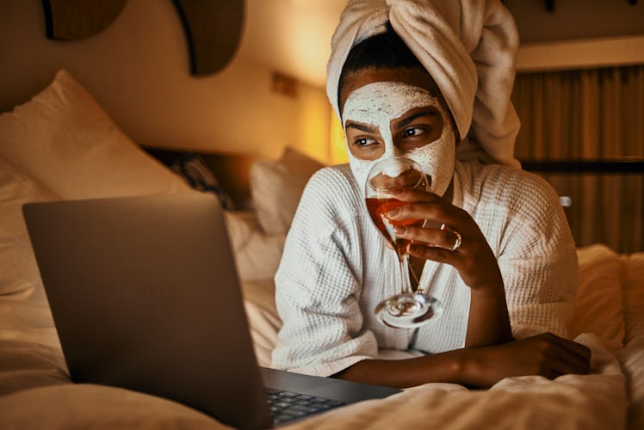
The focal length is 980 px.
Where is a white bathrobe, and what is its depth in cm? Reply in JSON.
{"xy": [368, 269], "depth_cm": 142.3}
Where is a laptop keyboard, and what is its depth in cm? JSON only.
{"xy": [296, 405], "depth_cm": 107.1}
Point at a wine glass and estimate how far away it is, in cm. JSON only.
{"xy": [377, 210], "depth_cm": 118.5}
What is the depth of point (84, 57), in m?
2.08
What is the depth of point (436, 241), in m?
1.16
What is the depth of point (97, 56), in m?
2.13
